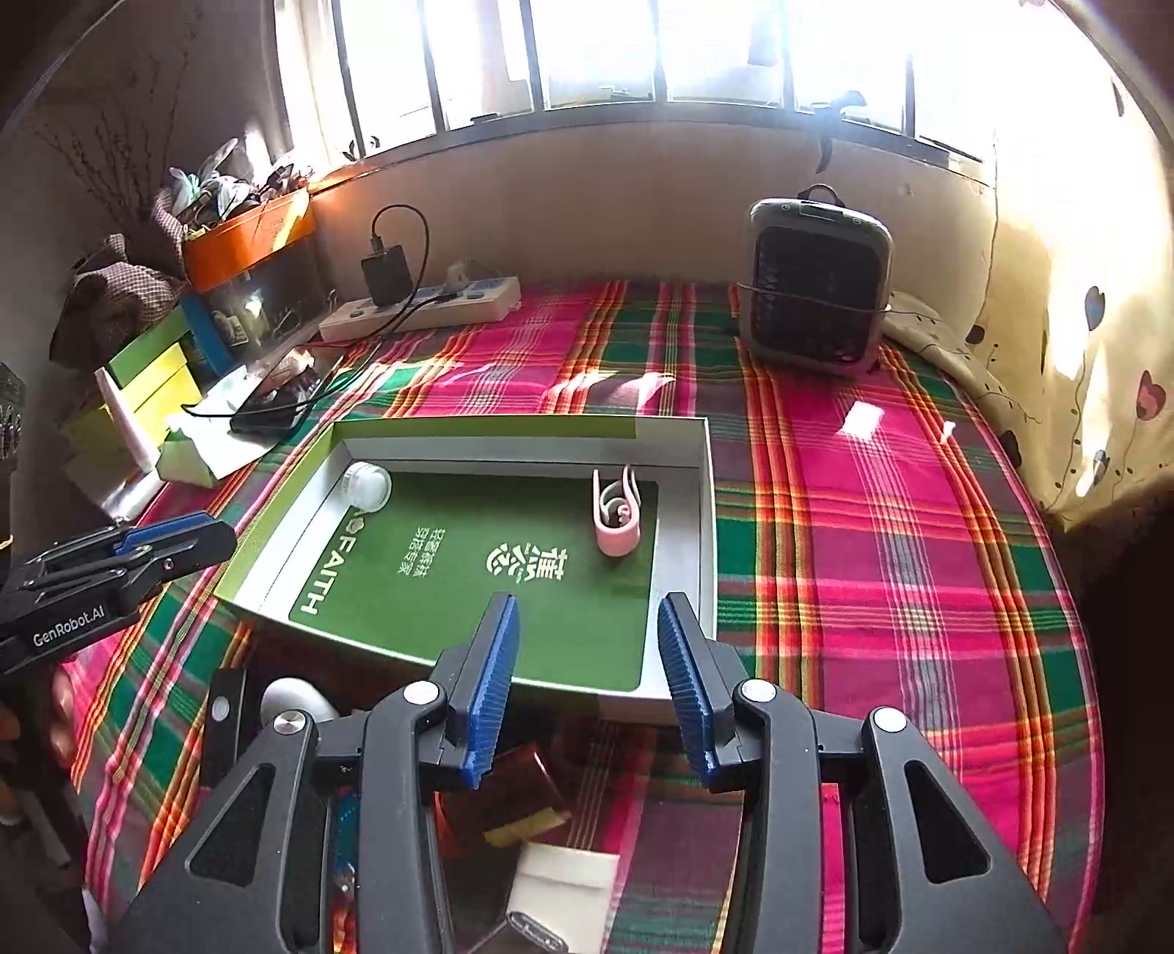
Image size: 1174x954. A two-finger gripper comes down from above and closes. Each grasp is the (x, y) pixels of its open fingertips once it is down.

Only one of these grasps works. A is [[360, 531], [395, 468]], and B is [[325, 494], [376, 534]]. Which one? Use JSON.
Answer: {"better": "A", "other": "slips"}

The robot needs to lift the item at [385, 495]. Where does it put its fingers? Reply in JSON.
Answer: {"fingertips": [[340, 517], [406, 477]]}

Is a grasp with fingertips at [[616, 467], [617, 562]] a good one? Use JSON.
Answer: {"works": false, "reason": "blocked"}

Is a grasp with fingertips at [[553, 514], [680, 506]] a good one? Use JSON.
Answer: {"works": true}

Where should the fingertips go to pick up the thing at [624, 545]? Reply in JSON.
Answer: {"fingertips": [[575, 519], [660, 515]]}

